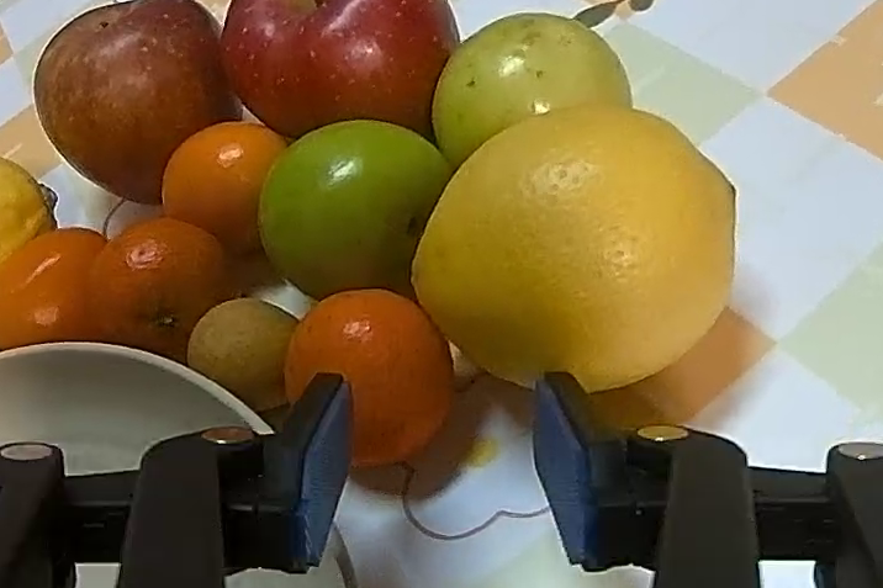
(1) Which side of the green fruit at (532, 63), right or left in the camera view, faces away from the red apple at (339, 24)?
Solution: right
(2) Reading the image from left to right, which do you come to first, the green fruit at (532, 63) or the red apple?
Solution: the red apple
